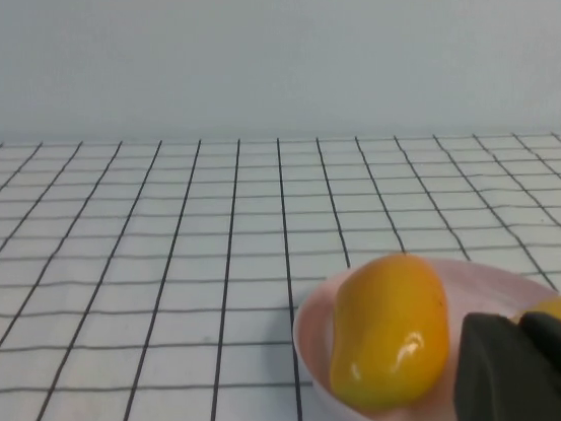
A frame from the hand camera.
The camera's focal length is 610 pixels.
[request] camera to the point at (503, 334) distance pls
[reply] 0.100m
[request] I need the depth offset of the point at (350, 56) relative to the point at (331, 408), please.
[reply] 0.377m
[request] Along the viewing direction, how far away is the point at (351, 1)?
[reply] 0.677m
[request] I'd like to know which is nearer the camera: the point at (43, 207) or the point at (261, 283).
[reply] The point at (261, 283)
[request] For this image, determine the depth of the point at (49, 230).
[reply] 0.547m
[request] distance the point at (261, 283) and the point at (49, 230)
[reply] 0.210m
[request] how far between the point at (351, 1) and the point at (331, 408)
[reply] 0.481m
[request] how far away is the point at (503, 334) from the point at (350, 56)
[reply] 0.641m
